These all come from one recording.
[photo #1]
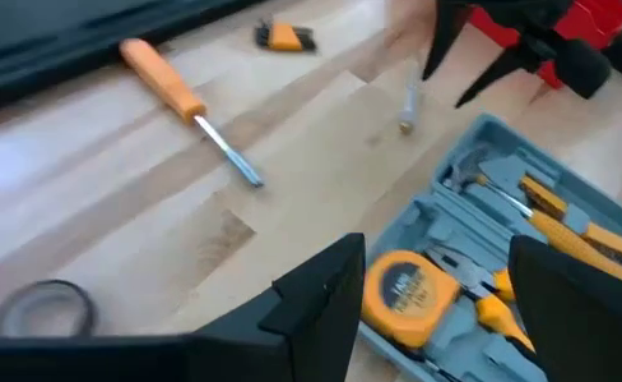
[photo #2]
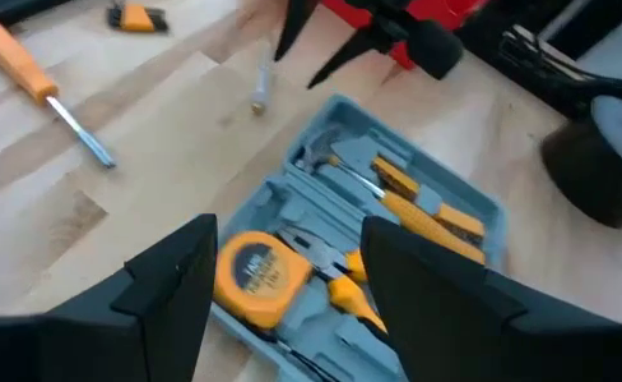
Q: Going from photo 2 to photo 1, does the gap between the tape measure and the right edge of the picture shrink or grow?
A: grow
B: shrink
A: B
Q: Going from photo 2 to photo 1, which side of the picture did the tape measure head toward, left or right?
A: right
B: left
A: A
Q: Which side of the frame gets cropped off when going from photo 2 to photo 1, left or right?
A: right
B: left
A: A
